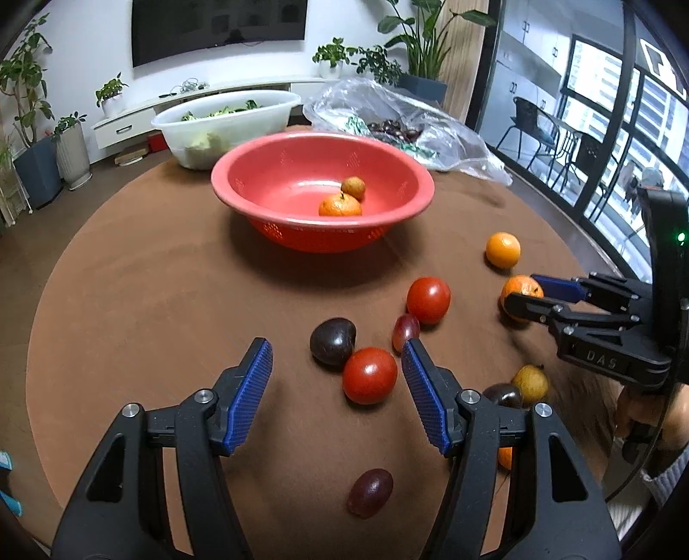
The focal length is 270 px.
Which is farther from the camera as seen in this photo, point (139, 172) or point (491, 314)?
point (139, 172)

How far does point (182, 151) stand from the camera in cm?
28.7

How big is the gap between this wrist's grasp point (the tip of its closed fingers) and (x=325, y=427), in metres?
0.049

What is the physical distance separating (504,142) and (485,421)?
317.9 cm

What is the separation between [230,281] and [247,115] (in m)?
0.205

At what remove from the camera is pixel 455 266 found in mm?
228

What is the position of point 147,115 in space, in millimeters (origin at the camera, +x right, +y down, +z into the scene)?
(-1309, -1113, 1233)

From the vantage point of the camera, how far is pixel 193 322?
0.168 meters

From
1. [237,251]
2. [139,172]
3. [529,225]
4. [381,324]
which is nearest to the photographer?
[381,324]

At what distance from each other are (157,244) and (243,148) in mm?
130

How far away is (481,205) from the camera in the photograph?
320mm

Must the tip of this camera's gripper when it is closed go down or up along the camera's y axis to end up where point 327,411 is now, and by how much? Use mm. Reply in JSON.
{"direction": "down", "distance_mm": 42}

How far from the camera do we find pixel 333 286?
0.658 feet

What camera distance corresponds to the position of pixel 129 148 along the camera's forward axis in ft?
4.844

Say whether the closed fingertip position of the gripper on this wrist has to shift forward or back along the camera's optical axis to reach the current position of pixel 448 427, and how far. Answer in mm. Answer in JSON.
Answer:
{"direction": "back", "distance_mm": 66}

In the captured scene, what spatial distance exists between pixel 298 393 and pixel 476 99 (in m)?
2.928

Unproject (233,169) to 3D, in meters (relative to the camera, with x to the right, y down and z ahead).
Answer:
(-0.096, -0.099, 0.220)

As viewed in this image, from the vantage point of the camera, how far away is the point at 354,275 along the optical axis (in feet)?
0.692

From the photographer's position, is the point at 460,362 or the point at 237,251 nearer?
the point at 460,362

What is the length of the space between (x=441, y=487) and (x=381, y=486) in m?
0.042

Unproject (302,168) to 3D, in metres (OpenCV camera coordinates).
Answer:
(-0.040, -0.126, 0.292)

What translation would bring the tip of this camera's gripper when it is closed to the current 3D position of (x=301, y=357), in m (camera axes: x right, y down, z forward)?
(-0.022, 0.016, 0.029)

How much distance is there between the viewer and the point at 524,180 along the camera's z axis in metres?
1.820

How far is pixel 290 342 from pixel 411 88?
2260 millimetres

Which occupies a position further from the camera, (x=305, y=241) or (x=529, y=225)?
(x=529, y=225)

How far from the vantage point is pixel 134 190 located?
28.9cm

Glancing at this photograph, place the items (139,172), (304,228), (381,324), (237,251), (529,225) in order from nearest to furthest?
(304,228)
(381,324)
(237,251)
(529,225)
(139,172)
